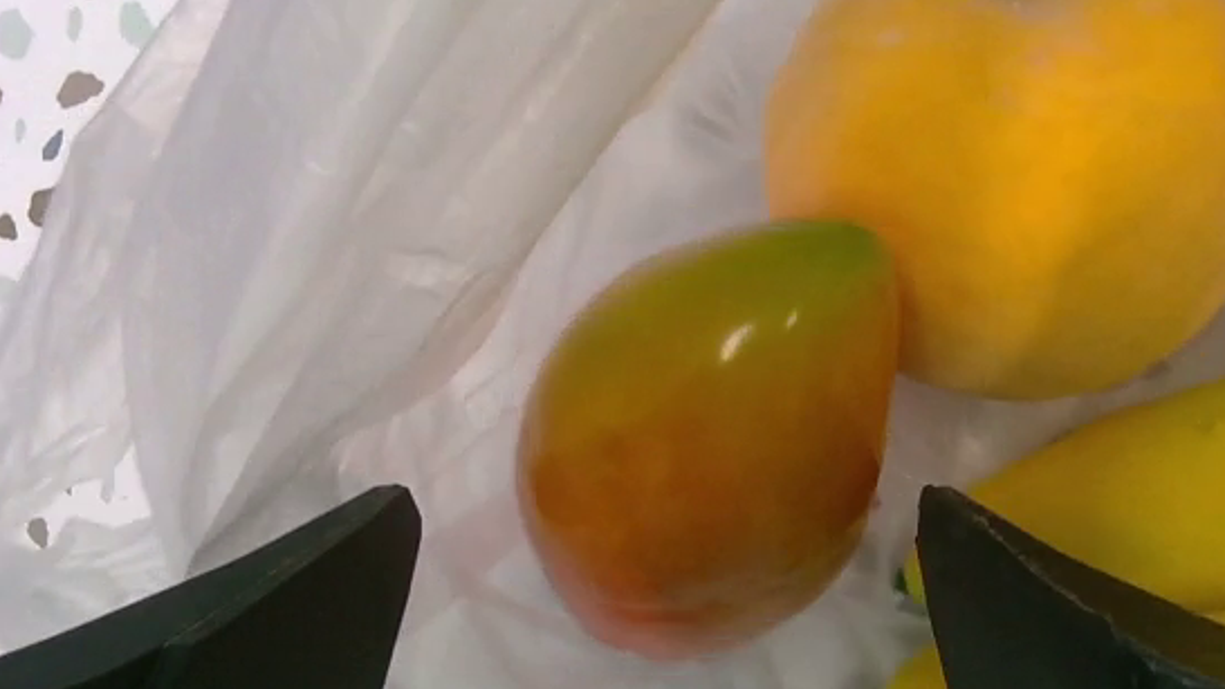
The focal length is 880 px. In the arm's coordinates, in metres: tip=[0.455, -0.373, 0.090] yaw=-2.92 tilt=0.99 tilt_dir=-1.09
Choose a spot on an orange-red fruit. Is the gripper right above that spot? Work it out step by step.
Orange-red fruit: pixel (710, 418)
Going straight down, the gripper lands at: (770, 489)
Error right in the image ~ 0.019 m, after correcting for the viewing angle (in raw pixels, the point is left of the landing spot)
Error up in the image ~ 0.013 m
Image right, in the arm's axes = (cos(yaw), sin(yaw)) = (cos(-2.92), sin(-2.92)) = (-0.976, -0.220)
Image up, in the arm's axes = (-sin(yaw), cos(yaw)) = (0.220, -0.976)
Move = error right * image right + error up * image up = 0.019 * (-0.976, -0.220) + 0.013 * (0.220, -0.976) = (-0.016, -0.017) m
Goal = tip + move = (0.455, -0.373) + (-0.016, -0.017) = (0.439, -0.390) m
Distance to move = sqrt((-0.016)**2 + (-0.017)**2) = 0.023 m
Lined up (within 0.02 m)? 0.023 >= 0.02, so no
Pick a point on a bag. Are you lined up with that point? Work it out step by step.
Bag: pixel (362, 221)
Going straight down, the gripper lands at: (770, 489)
Error right in the image ~ -0.120 m
Error up in the image ~ 0.073 m
Image right, in the arm's axes = (cos(yaw), sin(yaw)) = (cos(-2.92), sin(-2.92)) = (-0.976, -0.220)
Image up, in the arm's axes = (-sin(yaw), cos(yaw)) = (0.220, -0.976)
Move = error right * image right + error up * image up = -0.120 * (-0.976, -0.220) + 0.073 * (0.220, -0.976) = (0.133, -0.045) m
Goal = tip + move = (0.455, -0.373) + (0.133, -0.045) = (0.588, -0.418) m
Distance to move = sqrt(0.133**2 + (-0.045)**2) = 0.140 m
Lined up (within 0.02 m)? 0.140 >= 0.02, so no
